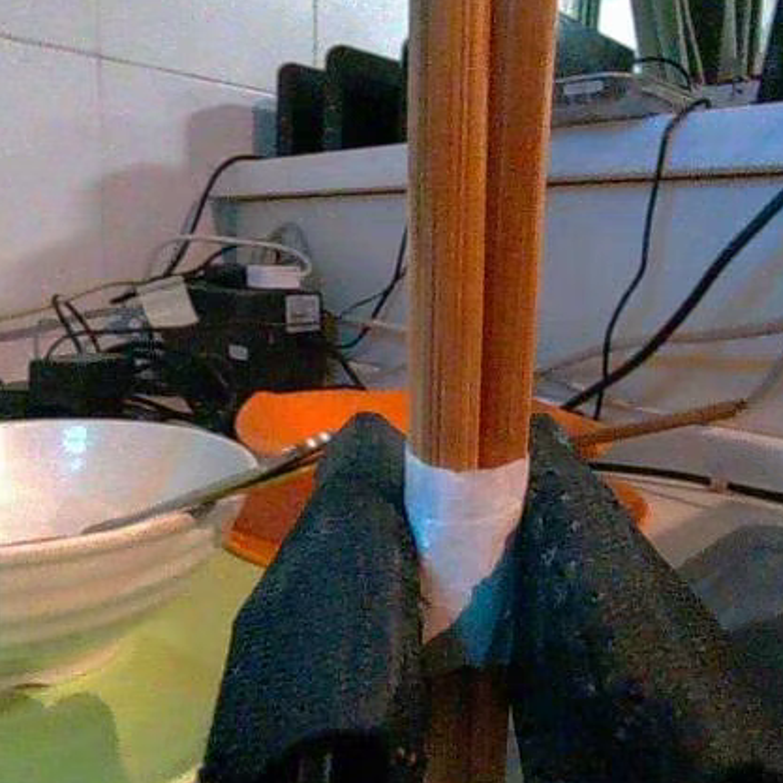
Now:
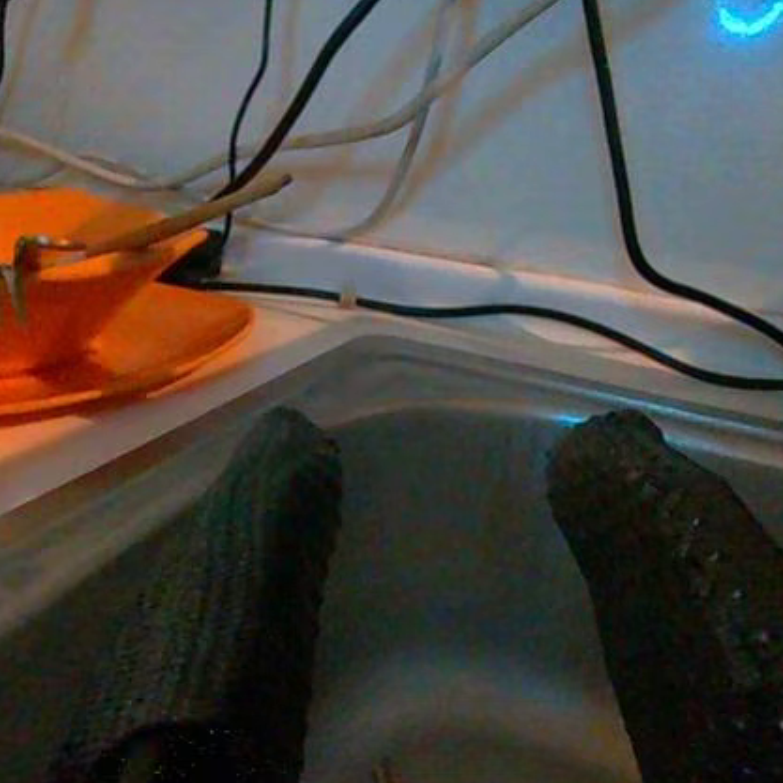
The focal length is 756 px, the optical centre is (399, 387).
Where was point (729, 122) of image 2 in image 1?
out of view
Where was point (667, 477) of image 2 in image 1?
on the gripper
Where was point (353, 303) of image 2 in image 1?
[725, 487]
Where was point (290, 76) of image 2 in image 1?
[664, 276]
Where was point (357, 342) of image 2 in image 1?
[742, 531]
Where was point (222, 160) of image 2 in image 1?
[595, 351]
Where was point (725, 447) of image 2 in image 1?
out of view
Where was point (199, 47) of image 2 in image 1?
[576, 255]
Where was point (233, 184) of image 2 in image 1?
[609, 376]
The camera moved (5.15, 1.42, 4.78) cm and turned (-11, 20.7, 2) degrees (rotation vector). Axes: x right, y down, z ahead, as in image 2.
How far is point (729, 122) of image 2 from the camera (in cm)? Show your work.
Same point in image 1: out of view, so can't triangulate
Depth by eye ~ 36.5 cm
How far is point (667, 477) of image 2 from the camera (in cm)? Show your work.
Same point in image 1: it moves with the camera, so can't triangulate
Depth by eye ~ 8.0 cm
